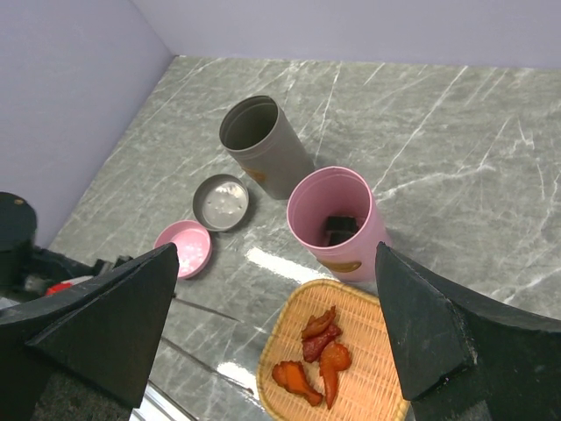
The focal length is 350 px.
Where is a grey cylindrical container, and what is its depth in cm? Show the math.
Position in the image: (246, 127)
Edges: (243, 168), (290, 126)
Size in pixels = √((290 − 243)² + (168 − 126)²) = 63 px
Physical size ≈ 9.7 cm
Depth = focal length × physical size / size in pixels = 350 × 9.7 / 63 = 53.9 cm
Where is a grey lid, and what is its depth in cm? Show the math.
Position in the image: (221, 199)
Edges: (220, 174), (220, 231)
Size in pixels = 231 − 174 = 57 px
Physical size ≈ 10.7 cm
Depth = focal length × physical size / size in pixels = 350 × 10.7 / 57 = 65.7 cm
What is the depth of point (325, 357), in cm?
45.9
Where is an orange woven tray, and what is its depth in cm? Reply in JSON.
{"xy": [369, 395], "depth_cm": 42.8}
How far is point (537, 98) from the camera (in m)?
0.523
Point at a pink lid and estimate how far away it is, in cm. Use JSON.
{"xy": [189, 236], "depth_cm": 65.7}
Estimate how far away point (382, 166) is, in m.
0.576
